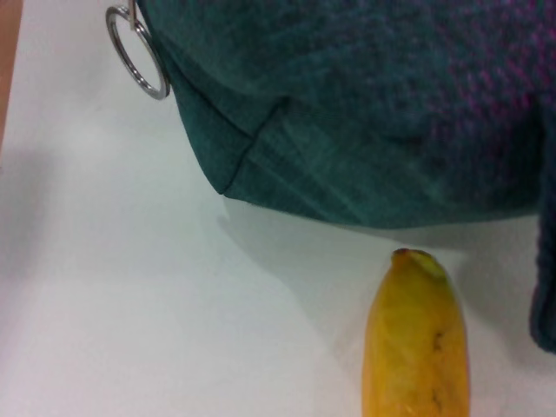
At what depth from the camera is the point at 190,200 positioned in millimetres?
230

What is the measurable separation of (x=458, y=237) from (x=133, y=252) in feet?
0.453

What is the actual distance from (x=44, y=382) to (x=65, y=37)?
0.521 ft

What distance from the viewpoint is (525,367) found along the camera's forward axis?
211mm

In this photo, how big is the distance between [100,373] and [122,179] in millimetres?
82

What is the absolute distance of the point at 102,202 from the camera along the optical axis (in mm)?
231

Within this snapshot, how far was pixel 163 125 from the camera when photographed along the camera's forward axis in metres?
0.241

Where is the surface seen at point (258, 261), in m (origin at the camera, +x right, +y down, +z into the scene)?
(-0.011, 0.022, 0.222)

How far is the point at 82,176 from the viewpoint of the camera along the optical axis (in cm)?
23.5

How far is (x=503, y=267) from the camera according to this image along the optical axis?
0.221 meters

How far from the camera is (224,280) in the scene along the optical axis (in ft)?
0.724

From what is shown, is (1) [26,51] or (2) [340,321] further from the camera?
(1) [26,51]

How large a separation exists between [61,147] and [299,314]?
130mm

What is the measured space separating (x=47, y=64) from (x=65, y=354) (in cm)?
13.5

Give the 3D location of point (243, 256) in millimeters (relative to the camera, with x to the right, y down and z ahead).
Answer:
(-17, 20, 223)

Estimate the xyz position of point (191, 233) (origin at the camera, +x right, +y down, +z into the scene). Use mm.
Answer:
(-40, 10, 226)

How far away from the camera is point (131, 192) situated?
0.232 m

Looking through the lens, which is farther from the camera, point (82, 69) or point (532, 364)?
point (82, 69)

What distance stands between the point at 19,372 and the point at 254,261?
0.104 meters

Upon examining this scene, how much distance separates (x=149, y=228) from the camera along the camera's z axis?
228mm
